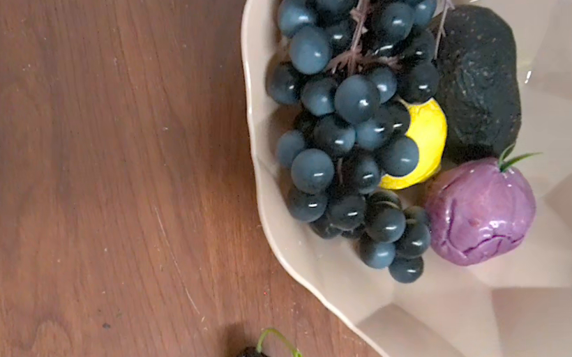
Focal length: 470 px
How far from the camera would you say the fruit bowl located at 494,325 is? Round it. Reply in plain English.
The fruit bowl located at 494,325 has a depth from the camera of 26 centimetres.
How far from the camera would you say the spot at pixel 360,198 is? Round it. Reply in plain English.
The spot at pixel 360,198 has a depth from the camera of 22 centimetres.
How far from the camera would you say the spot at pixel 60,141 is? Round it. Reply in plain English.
The spot at pixel 60,141 has a depth from the camera of 24 centimetres.
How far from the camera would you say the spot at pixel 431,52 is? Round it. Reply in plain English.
The spot at pixel 431,52 has a depth from the camera of 24 centimetres.
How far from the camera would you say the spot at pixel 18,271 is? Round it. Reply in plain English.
The spot at pixel 18,271 has a depth from the camera of 22 centimetres.
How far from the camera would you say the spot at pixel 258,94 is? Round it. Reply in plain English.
The spot at pixel 258,94 has a depth from the camera of 23 centimetres.
